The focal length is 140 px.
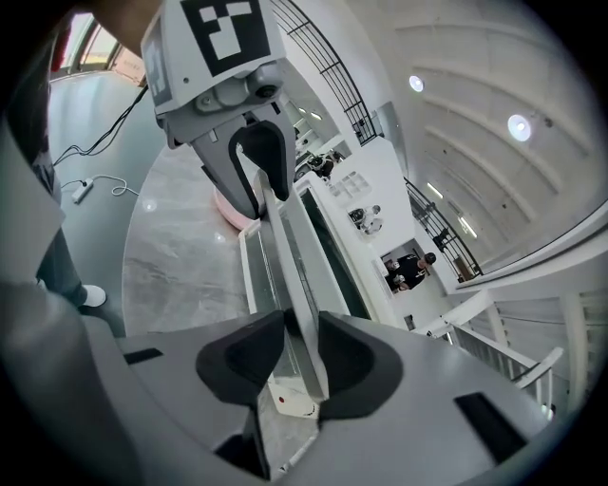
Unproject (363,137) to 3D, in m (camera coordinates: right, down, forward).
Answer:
(2.337, -3.981, 4.568)

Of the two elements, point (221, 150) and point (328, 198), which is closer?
point (221, 150)

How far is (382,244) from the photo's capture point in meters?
3.357

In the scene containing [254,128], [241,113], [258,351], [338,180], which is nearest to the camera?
[258,351]

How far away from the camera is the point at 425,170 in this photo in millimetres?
4594

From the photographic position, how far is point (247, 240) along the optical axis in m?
0.355

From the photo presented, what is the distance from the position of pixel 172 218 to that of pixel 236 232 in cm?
17.2

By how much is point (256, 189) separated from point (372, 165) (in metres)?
4.861

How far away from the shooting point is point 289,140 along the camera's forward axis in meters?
0.140

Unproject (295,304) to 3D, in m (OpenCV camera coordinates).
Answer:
(-0.005, 0.054, 0.117)

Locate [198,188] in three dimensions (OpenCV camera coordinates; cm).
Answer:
(-30.0, -15.2, 34.9)

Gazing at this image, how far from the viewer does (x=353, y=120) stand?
13.306 feet

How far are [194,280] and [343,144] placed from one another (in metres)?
5.953

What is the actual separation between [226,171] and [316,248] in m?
0.117

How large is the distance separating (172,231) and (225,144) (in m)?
0.254

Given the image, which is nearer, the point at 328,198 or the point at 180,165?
the point at 328,198

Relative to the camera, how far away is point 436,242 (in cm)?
361.5

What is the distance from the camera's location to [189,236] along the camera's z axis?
26.7 cm

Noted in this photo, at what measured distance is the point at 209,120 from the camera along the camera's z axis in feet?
0.259

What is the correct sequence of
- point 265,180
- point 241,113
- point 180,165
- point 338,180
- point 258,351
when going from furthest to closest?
1. point 338,180
2. point 180,165
3. point 265,180
4. point 241,113
5. point 258,351

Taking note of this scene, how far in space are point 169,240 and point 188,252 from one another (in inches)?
1.76

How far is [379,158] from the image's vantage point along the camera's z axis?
151.07 inches
